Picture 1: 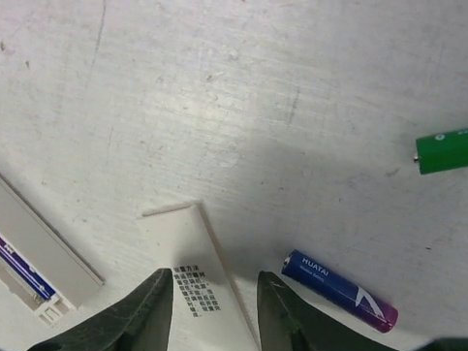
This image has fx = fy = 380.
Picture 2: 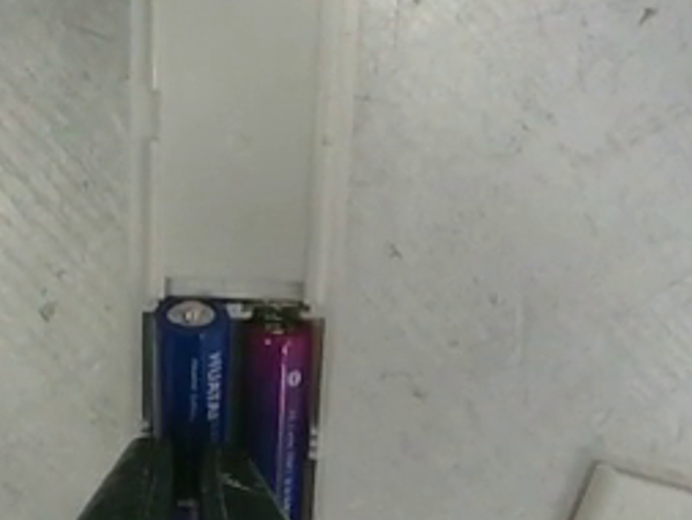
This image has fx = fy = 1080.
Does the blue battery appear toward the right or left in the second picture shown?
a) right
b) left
b
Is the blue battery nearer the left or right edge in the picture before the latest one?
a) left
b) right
b
